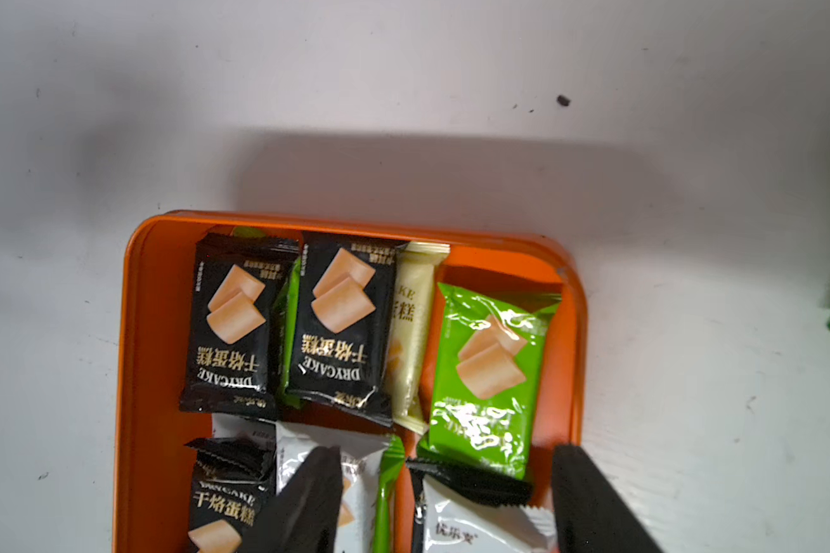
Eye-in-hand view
The estimated depth of the pale yellow packet at pixel column 421, row 255 from the camera is 7.4 inches.
The estimated length of the black packet at pixel column 239, row 266 is 3.0 inches.
Comparing how far the white packet at pixel column 489, row 546 and the black packet at pixel column 239, row 266 are from the camera, the farther is the black packet.
A string stretched from the green packet at pixel column 493, row 337 to the pale yellow packet at pixel column 421, row 255 would measure 1.8 inches.
